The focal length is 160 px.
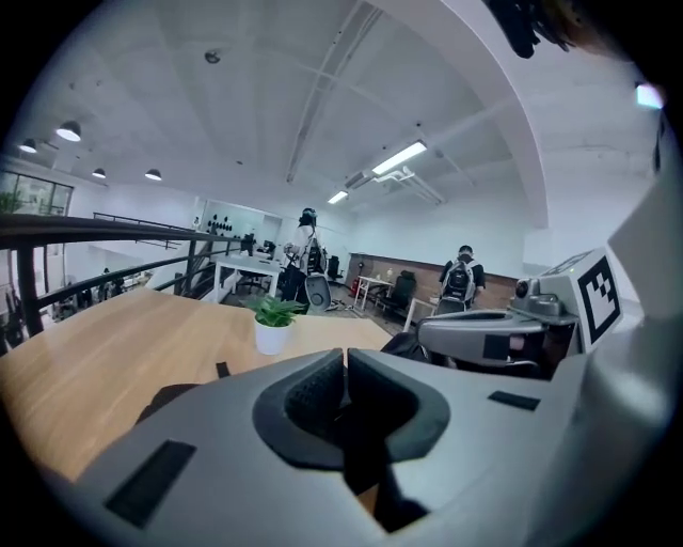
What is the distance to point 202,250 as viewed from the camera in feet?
13.071

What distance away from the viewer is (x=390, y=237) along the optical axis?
4.293 meters

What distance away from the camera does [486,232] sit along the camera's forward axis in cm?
215.3

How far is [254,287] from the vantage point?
130.57 inches

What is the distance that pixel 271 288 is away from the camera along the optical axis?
6.294ft

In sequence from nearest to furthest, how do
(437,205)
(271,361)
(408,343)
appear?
(408,343) → (271,361) → (437,205)

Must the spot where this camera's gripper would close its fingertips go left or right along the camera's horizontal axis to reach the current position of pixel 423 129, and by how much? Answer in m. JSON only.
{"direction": "right", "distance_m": 1.251}

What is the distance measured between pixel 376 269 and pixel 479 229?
2.853m

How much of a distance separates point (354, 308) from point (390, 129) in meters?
3.641

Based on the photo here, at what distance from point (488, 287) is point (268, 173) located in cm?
687.4

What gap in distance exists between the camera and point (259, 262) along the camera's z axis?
227.7 cm

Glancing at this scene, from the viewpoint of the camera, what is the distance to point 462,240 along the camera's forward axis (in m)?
2.536

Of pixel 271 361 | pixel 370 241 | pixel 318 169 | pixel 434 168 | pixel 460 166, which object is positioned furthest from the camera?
pixel 370 241

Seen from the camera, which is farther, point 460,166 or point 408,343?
point 460,166

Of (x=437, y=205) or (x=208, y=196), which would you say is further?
(x=208, y=196)

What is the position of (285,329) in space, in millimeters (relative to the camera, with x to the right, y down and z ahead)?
(-151, 155, 404)

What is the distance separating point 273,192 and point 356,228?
3303 millimetres

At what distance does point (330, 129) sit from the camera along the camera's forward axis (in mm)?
2533

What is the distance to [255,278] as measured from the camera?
3393 millimetres

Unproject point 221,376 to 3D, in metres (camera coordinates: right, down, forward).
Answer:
(-0.260, 0.227, 0.263)

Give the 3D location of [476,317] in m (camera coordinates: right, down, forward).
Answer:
(0.147, 0.051, 0.142)

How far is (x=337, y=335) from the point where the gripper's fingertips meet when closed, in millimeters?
554

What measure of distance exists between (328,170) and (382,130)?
2.183 metres

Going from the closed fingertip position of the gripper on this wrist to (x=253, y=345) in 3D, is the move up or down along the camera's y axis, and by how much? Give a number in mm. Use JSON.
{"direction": "down", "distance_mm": 166}

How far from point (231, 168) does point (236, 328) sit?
644.5 cm

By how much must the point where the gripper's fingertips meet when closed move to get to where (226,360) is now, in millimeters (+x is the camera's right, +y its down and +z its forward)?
(-294, 168, 210)
